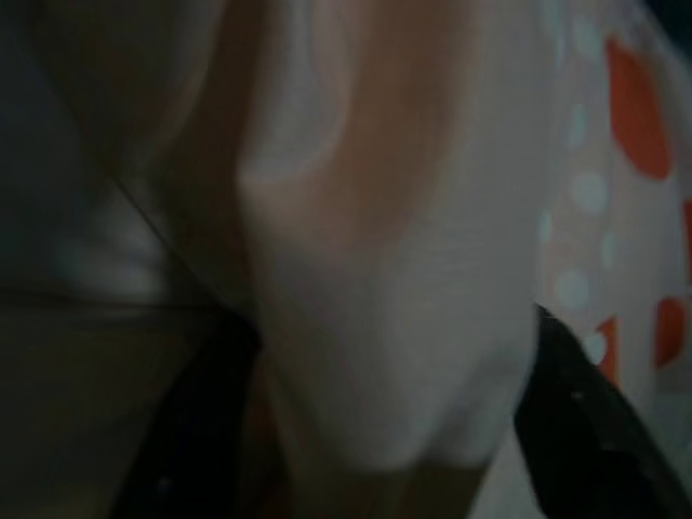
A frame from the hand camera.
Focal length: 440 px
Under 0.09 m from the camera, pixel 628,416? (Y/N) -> Y
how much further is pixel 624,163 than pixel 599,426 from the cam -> 0.064 m
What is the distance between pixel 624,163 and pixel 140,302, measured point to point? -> 0.139 m
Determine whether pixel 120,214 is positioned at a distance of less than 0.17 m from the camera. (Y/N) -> Y
